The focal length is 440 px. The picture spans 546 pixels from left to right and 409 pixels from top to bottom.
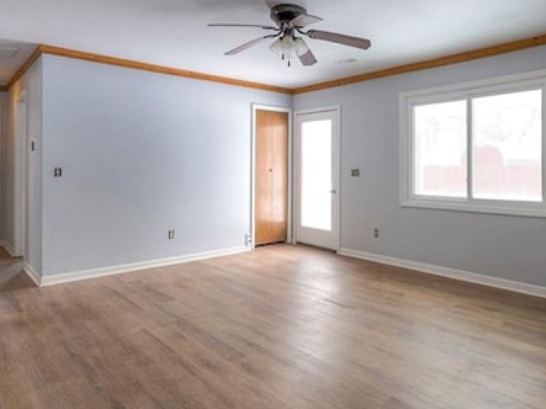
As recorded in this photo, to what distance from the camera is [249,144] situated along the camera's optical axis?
21.5 ft

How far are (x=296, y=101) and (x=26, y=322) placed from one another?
456 centimetres

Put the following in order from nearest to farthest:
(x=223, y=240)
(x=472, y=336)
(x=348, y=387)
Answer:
(x=348, y=387)
(x=472, y=336)
(x=223, y=240)

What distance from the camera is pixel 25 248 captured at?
622 cm

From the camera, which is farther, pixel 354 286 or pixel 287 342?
pixel 354 286

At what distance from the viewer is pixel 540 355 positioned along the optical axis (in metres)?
2.79

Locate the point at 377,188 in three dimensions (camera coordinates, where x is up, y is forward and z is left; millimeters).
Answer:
(216, 5657, -1413)

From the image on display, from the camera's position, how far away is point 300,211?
7.04 m

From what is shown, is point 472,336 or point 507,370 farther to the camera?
point 472,336

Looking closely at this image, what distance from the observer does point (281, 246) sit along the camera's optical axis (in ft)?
22.6

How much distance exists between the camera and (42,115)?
5.02 metres

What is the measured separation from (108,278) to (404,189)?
141 inches

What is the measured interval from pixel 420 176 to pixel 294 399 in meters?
3.43

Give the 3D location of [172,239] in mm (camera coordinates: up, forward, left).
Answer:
(-427, 5975, 1242)

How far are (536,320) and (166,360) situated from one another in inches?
112

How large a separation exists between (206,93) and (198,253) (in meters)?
2.18

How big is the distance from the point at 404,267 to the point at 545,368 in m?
2.74

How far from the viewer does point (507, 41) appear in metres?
3.93

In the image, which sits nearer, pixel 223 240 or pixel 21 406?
pixel 21 406

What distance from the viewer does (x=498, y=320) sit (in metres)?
3.44

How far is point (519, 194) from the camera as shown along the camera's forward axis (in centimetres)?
410

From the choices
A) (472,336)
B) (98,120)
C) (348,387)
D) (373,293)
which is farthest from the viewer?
(98,120)

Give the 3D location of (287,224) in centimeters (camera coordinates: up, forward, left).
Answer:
(-32, 719, -28)
